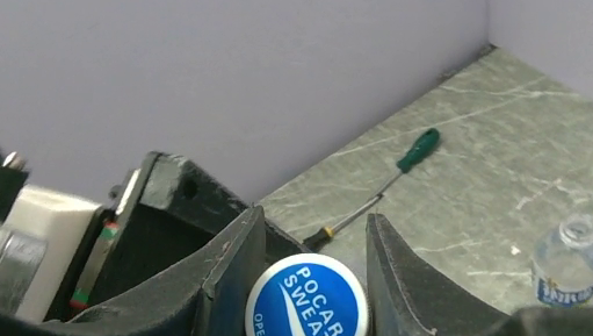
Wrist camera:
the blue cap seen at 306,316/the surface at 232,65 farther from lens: the surface at 232,65
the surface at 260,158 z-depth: 32 in
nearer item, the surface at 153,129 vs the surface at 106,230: the surface at 106,230
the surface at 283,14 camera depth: 28 in
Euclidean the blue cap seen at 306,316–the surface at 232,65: 25 in
